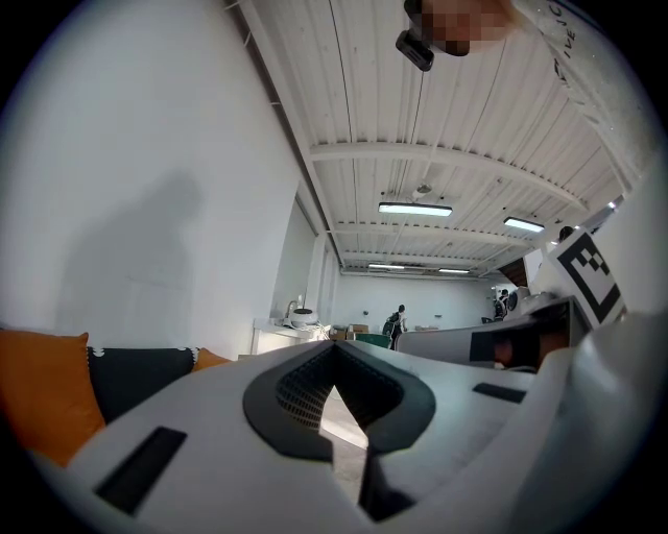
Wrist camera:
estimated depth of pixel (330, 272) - 436 centimetres
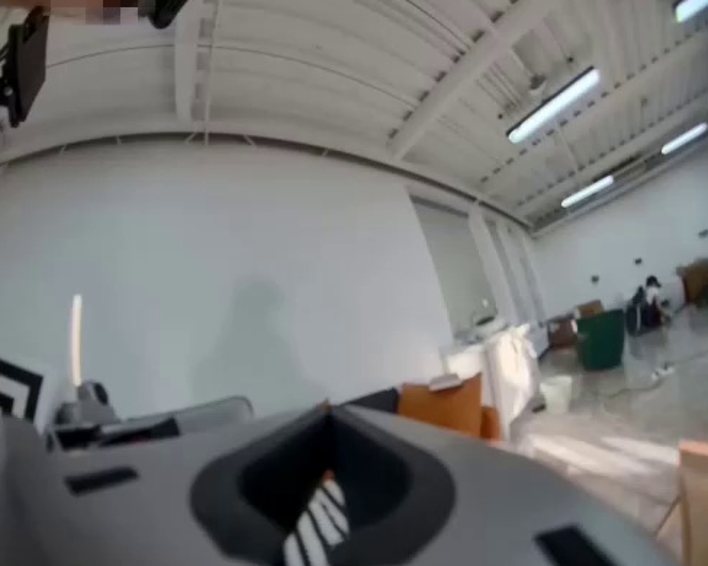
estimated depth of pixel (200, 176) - 130 centimetres
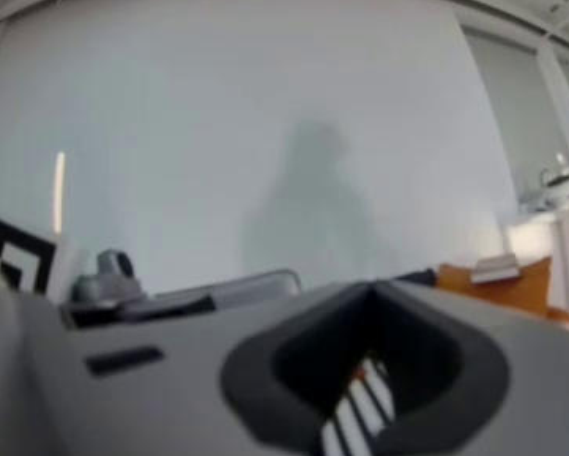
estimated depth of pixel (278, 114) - 113 centimetres
